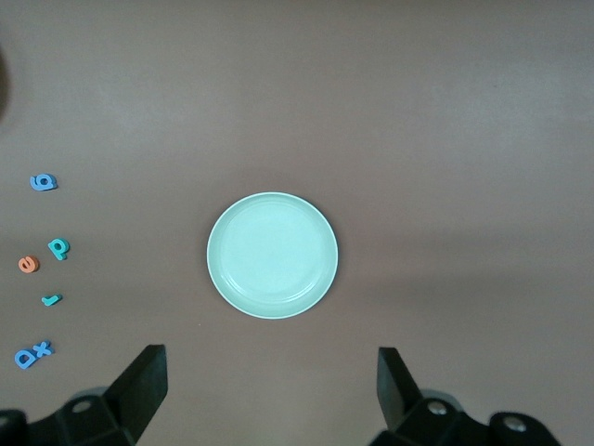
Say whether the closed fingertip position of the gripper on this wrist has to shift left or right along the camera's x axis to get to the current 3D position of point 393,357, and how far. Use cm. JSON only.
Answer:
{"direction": "right", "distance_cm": 4.7}

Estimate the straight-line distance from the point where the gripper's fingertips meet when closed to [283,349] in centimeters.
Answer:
45.9

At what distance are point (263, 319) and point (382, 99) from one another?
15.31 inches

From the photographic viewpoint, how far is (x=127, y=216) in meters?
0.559

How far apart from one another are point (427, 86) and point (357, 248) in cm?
26.2

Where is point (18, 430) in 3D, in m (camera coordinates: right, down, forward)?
(-0.076, 0.056, 0.097)

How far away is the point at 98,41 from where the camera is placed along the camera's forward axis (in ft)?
1.686

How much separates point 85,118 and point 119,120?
0.050m

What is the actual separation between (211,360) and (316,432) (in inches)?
8.89

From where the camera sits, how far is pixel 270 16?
0.508 metres

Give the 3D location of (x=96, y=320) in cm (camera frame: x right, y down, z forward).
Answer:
(-33.5, 15.8, 58.9)

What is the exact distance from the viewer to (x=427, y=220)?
55.9 centimetres

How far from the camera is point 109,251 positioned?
0.569 meters

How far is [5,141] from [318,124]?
18.69 inches

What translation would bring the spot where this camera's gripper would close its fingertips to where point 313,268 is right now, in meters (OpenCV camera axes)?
(0.033, 0.010, 0.402)

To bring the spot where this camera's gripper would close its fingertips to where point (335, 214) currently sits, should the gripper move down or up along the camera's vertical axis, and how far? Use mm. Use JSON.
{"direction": "up", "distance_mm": 76}

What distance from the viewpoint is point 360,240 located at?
1.852 ft

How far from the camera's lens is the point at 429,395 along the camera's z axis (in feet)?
2.003

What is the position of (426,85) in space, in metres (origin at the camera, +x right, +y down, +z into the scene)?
(0.187, -0.205, 0.524)

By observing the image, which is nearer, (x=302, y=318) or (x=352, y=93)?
(x=352, y=93)

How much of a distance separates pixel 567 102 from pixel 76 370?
2.924 ft

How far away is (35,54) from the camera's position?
51.7 centimetres

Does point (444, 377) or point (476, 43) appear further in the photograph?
point (444, 377)

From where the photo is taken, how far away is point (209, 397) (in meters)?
0.613

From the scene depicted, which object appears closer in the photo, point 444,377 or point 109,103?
point 109,103
